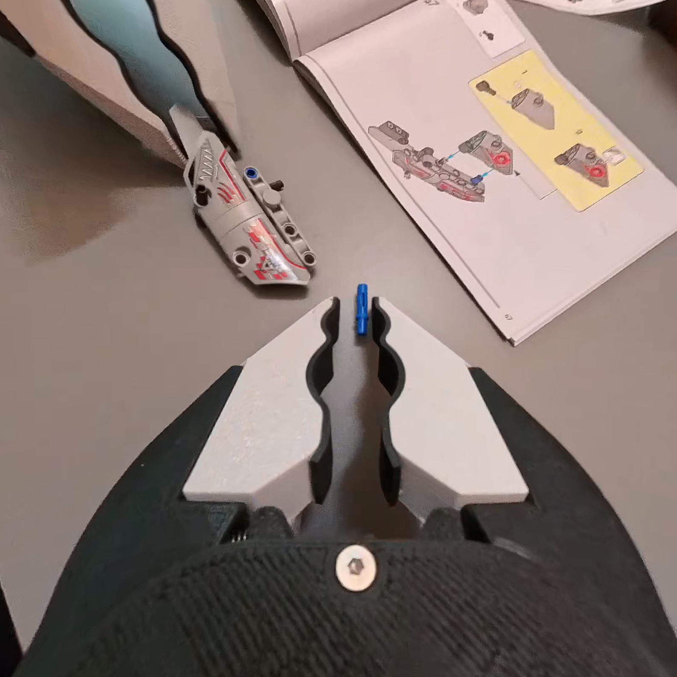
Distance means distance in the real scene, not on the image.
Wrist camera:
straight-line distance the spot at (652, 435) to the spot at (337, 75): 9.2 inches
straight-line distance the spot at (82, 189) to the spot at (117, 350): 3.4 inches
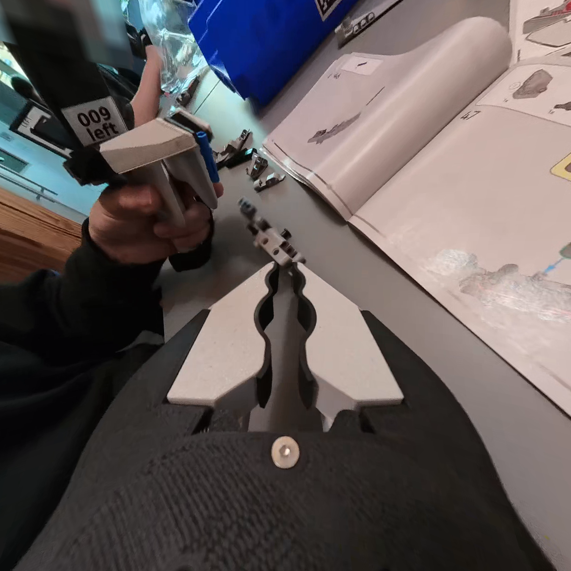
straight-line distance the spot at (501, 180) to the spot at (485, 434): 4.7 inches
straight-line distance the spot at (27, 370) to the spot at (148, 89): 34.0 inches
